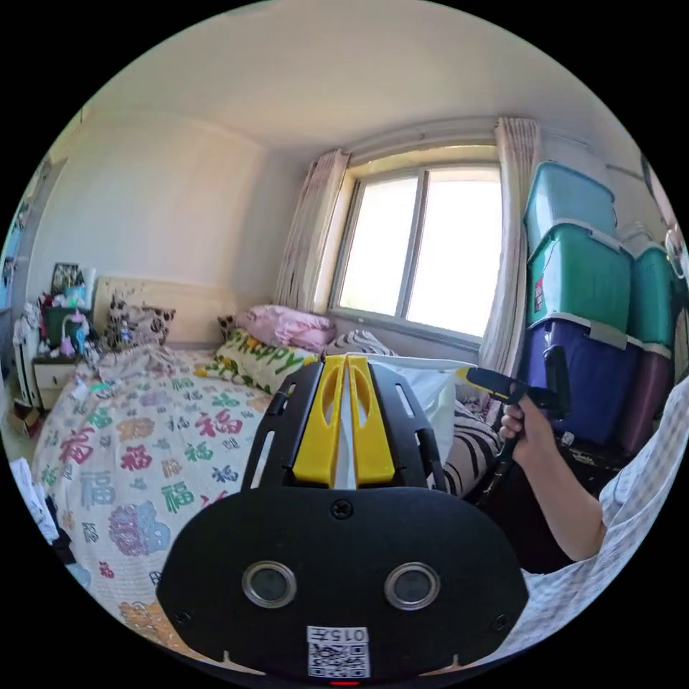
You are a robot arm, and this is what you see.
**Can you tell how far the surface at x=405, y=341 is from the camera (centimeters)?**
151.2

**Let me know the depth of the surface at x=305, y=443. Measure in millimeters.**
70

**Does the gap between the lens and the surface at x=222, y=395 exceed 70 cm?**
yes

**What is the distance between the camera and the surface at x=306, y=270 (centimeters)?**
195.8

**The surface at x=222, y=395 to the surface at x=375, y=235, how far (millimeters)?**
1973

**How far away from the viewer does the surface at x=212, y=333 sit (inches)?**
78.0

